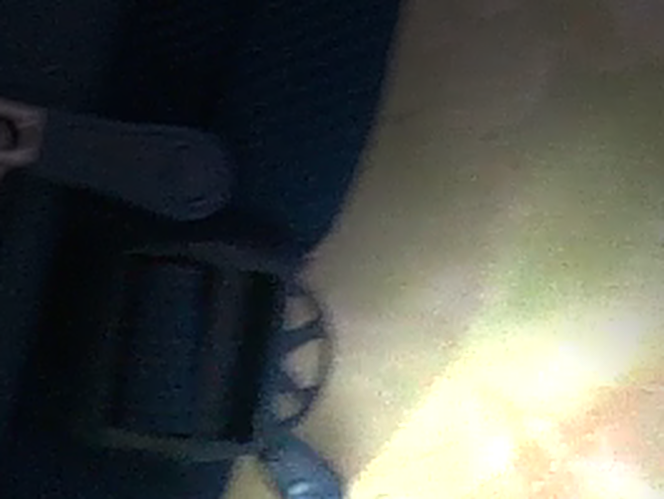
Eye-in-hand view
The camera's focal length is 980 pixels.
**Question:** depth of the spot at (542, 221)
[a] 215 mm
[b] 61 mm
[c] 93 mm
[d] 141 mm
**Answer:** [a] 215 mm

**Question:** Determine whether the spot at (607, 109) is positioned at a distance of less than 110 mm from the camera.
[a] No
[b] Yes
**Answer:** [a] No

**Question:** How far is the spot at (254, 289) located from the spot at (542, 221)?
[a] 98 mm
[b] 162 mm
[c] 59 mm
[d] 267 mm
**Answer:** [a] 98 mm

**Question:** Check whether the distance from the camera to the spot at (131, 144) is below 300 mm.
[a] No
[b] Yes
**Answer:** [b] Yes

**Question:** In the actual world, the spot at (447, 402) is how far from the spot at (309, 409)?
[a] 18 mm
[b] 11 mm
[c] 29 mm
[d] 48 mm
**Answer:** [c] 29 mm

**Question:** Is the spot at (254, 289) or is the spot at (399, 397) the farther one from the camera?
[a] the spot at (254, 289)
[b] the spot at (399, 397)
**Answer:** [b] the spot at (399, 397)

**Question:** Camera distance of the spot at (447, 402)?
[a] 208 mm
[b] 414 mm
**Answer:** [a] 208 mm

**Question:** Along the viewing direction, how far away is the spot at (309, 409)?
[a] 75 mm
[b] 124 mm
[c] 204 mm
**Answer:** [c] 204 mm

